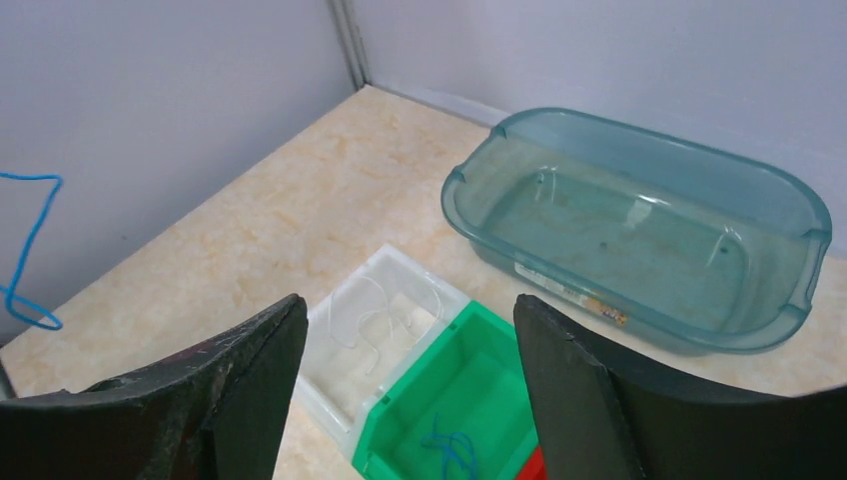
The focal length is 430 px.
- fingertip distance (the green plastic bin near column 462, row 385): 32.1 cm
